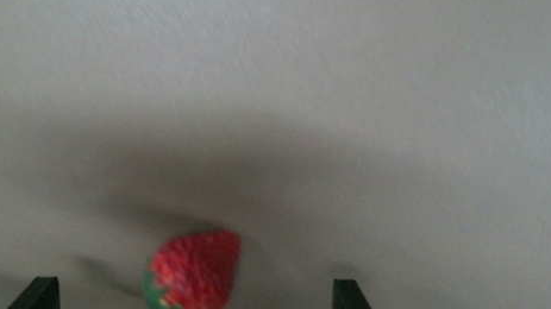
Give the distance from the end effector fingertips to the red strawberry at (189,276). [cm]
1.2

